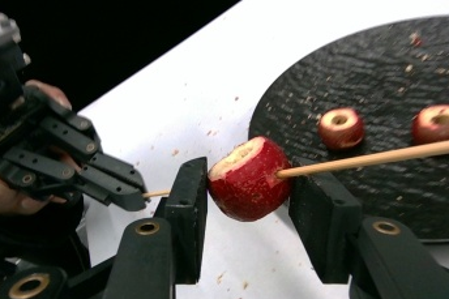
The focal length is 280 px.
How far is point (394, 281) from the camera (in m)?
0.05
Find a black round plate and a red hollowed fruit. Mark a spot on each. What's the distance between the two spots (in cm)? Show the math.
Black round plate: pixel (410, 64), depth ≈ 22.5 cm
Red hollowed fruit: pixel (248, 192), depth ≈ 8.7 cm
Difference across the image ≈ 16.4 cm
Depth difference = 22.5 - 8.7 = 13.8 cm
Straight-line distance = sqrt(difference across the image^2 + depth difference^2) = sqrt(16.4^2 + 13.8^2) = 21.4 cm
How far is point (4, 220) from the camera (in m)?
0.24
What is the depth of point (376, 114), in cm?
21.1
